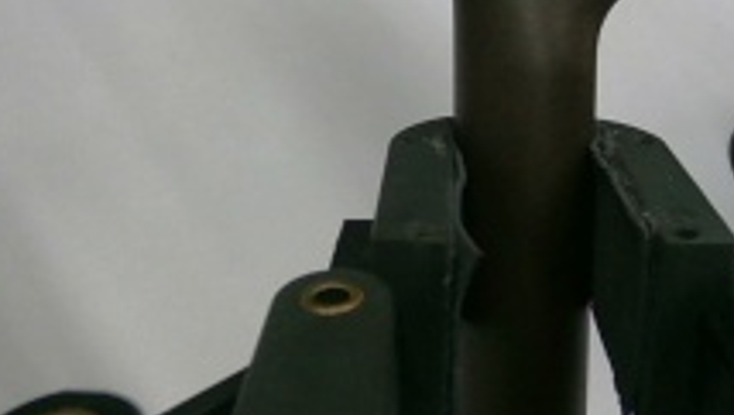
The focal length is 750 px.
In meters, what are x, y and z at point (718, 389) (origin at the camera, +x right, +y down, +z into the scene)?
(0.033, 0.017, 0.068)

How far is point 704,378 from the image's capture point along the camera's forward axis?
70mm

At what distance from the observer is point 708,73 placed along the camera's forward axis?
307 mm

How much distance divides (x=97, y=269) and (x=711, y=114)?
9.16 inches

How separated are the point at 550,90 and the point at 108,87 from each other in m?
0.18

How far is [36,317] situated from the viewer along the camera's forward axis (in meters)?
0.18

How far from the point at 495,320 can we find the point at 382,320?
0.070 ft

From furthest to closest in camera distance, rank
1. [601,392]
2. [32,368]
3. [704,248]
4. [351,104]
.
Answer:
[351,104] → [601,392] → [32,368] → [704,248]

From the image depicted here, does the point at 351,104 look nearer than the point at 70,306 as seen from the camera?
No

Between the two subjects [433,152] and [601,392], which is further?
[601,392]

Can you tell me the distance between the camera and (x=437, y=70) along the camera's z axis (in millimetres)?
268

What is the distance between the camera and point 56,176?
20.5 centimetres

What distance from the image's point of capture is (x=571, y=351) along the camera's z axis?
0.08 metres

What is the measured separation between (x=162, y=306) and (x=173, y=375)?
1.8 cm

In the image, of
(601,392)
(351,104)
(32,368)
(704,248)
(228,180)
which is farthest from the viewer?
(351,104)

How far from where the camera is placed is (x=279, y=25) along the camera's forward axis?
265 mm

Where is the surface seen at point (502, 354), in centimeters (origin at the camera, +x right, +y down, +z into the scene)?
(1.5, 1.6, 8.4)

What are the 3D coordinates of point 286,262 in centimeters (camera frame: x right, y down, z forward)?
(-2.0, 1.4, 20.1)

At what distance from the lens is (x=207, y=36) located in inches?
9.97

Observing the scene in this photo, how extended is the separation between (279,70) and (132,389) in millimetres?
117

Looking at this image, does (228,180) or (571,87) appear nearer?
(571,87)

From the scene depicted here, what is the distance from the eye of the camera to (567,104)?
0.08 meters

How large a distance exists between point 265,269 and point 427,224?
0.13 m
